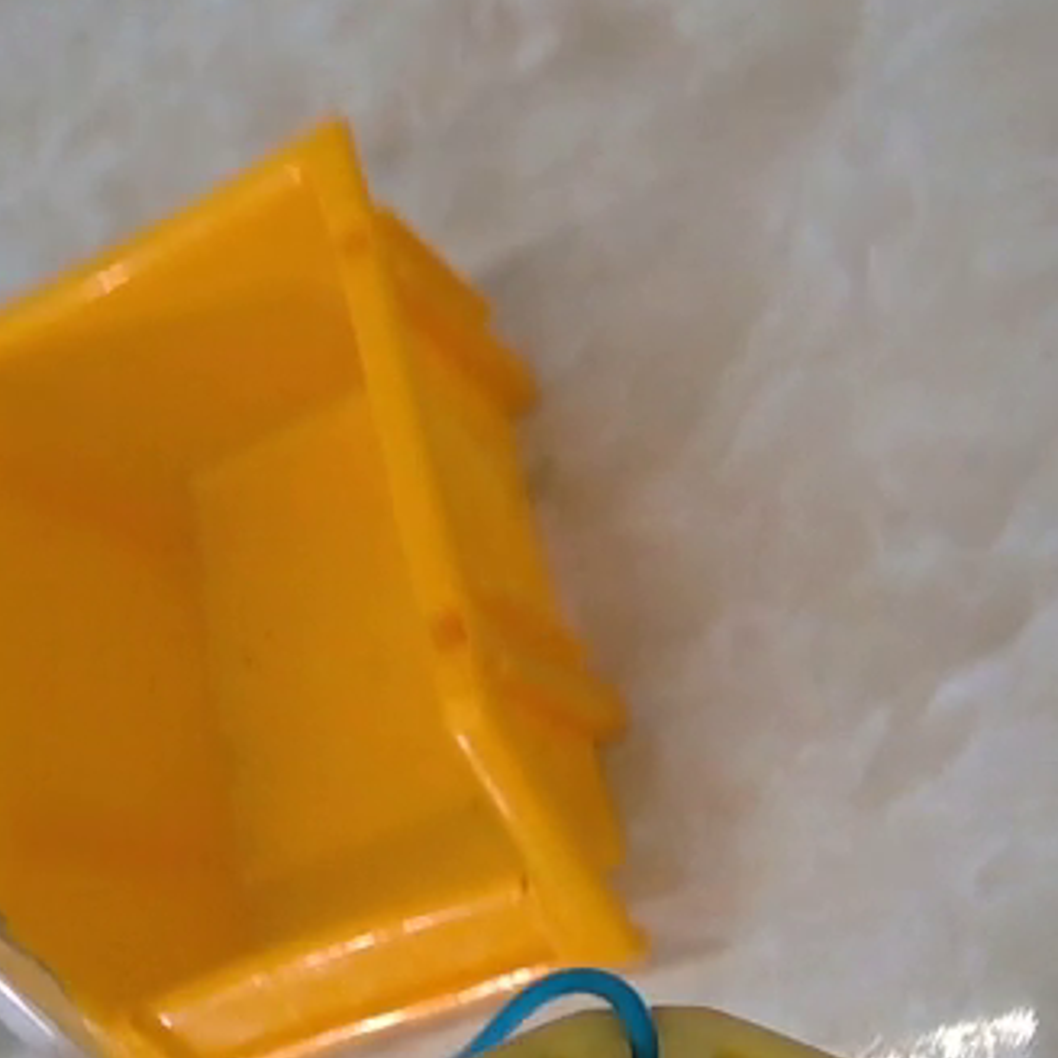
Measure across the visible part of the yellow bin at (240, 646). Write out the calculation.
Actual size ≈ 18.1 cm
Edges: (118, 248), (330, 1050)
Size in pixels = √((330 - 118)² + (1050 - 248)²) = 830 px
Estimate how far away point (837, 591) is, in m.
0.277
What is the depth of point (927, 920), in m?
0.251
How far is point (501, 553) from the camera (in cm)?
26.6
